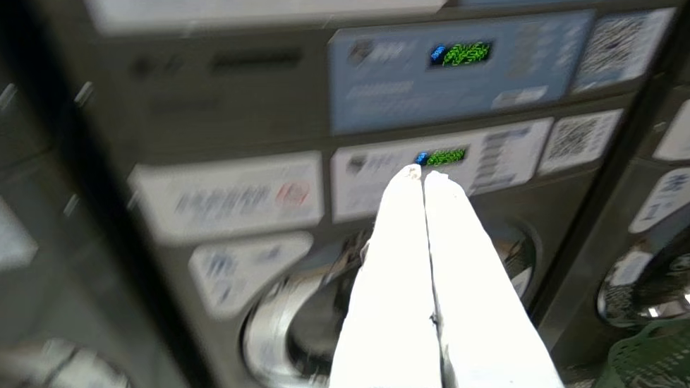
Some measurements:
In this picture, how far from the camera is the Commercial Dryer label at (249, 195)? Tell me briefly. About 0.521 m from the camera.
Looking at this picture, how long is the Commercial Dryer label at (249, 195)? Answer in a sentence. I'd guess 0.199 m.
